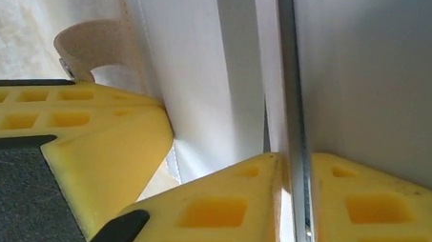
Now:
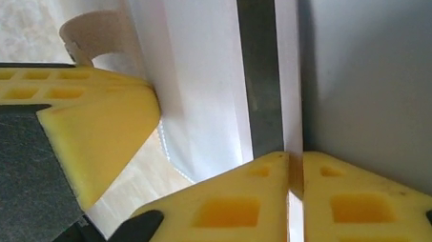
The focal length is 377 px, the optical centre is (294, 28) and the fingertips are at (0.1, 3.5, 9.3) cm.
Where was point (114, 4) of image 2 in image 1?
[114, 12]
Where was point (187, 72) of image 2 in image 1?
[206, 93]
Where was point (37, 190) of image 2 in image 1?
[41, 233]
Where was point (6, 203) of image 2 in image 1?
out of view
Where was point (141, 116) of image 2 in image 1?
[153, 140]
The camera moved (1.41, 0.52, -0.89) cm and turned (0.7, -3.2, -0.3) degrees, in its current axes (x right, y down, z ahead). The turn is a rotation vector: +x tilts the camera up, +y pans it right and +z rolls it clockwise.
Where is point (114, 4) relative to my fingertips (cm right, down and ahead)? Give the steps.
Same point in image 1: (114, 12)
Lens distortion: small
With the camera's turn undone = (114, 12) rotated by (-0.7, 3.2, 0.3) degrees = (139, 16)
Disparity in x = 139 − 114 = 25 px
Pixels from centre = 139 − 294 = -155 px
Depth = (focal length × move right − pixels from centre × move ahead) ÷ disparity = (377 × 1.41 − (-155) × (-0.89)) ÷ 25 = (531.57 − 137.95) ÷ 25 = 393.62 ÷ 25 = 15.7 cm
Right of the camera = (x − centre x) × depth ÷ focal length = (114 − 294) × 15.7 ÷ 377 = -7.5 cm
Down from the camera = (y − centre y) × depth ÷ focal length = (4 − 28) × 15.7 ÷ 377 = -1.0 cm
From the fingertips = (right, down, depth) − fingertips = (-7.5, -1.0, 15.7) − (0.1, 3.5, 9.3) = (-7.6, -4.5, 6.4) cm
Is that point where the fingertips would close? no
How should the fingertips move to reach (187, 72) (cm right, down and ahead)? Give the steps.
Same point in image 1: (206, 93)
Lens distortion: small
With the camera's turn undone = (206, 93) rotated by (-0.7, 3.2, 0.3) degrees = (227, 97)
Disparity in x = 227 − 187 = 40 px
Pixels from centre = 227 − 294 = -67 px
Depth = (focal length × move right − pixels from centre × move ahead) ÷ disparity = (377 × 1.41 − (-67) × (-0.89)) ÷ 40 = (531.57 − 59.63) ÷ 40 = 471.94 ÷ 40 = 11.8 cm
Right of the camera = (x − centre x) × depth ÷ focal length = (187 − 294) × 11.8 ÷ 377 = -3.3 cm
Down from the camera = (y − centre y) × depth ÷ focal length = (72 − 28) × 11.8 ÷ 377 = 1.4 cm
From the fingertips = (right, down, depth) − fingertips = (-3.3, 1.4, 11.8) − (0.1, 3.5, 9.3) = (-3.4, -2.1, 2.5) cm
Is that point where the fingertips would close? no
